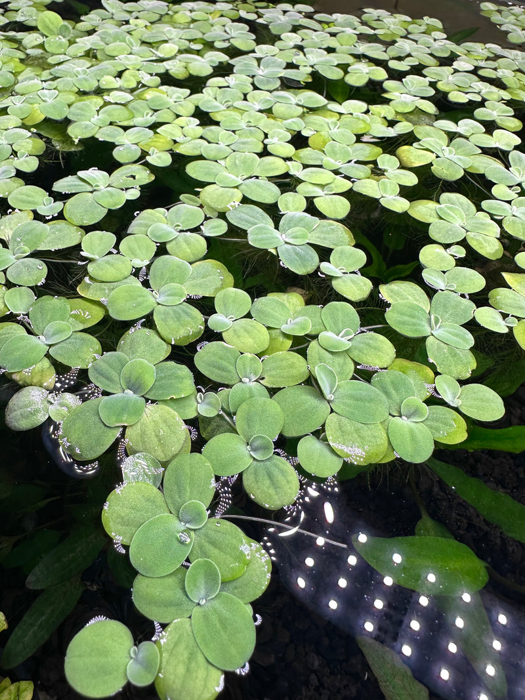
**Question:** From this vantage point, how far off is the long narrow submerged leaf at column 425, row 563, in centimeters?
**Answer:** 19.3 centimeters.

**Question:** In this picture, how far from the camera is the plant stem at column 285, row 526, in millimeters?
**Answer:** 194 millimeters.

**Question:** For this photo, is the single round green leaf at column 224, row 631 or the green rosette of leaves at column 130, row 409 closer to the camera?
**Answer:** The single round green leaf.

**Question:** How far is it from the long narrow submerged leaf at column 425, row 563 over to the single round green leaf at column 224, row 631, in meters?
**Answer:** 0.067 meters.

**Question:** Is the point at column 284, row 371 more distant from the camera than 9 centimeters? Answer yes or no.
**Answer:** Yes.

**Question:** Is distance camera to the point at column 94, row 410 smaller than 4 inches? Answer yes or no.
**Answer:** No.

